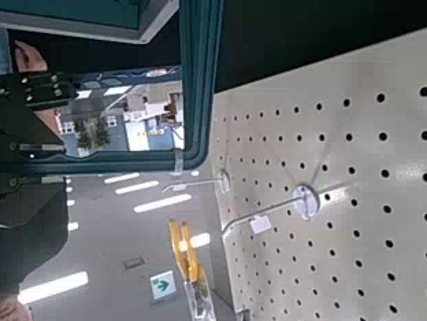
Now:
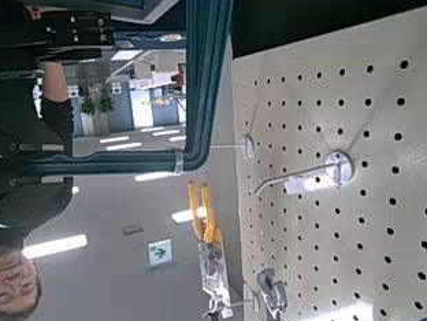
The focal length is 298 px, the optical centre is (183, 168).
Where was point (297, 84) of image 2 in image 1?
[260, 121]
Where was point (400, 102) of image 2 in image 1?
[348, 137]
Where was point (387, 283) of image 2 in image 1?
[364, 317]
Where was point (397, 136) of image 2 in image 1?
[351, 170]
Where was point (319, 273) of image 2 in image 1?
[302, 308]
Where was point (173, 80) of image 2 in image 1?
[166, 109]
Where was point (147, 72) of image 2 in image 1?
[140, 103]
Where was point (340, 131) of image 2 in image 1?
[302, 165]
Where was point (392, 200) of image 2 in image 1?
[356, 233]
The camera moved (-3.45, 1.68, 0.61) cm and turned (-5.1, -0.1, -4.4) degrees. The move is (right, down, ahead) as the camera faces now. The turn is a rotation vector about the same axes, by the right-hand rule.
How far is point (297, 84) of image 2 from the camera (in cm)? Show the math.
In image 1: (260, 121)
Lens distortion: small
Corrected for the turn = (260, 121) rotated by (5.1, 0.1, 4.4) degrees = (266, 100)
Disparity in x = 266 − 297 = -31 px
Pixels from centre = 266 − 183 = 83 px
Depth = (focal length × move right − pixels from centre × move ahead) / disparity = (298 × (-3.45) − 83 × 0.61) / (-31) = (-1028.1 − 50.63) / (-31) = -1078.73 / (-31) = 34.8 cm
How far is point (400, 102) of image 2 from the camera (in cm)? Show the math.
In image 1: (348, 137)
Lens distortion: small
Corrected for the turn = (348, 137) rotated by (5.1, 0.1, 4.4) degrees = (354, 123)
Disparity in x = 354 − 400 = -46 px
Pixels from centre = 354 − 183 = 171 px
Depth = (focal length × move right − pixels from centre × move ahead) / disparity = (298 × (-3.45) − 171 × 0.61) / (-46) = (-1028.1 − 104.31) / (-46) = -1132.41 / (-46) = 24.6 cm
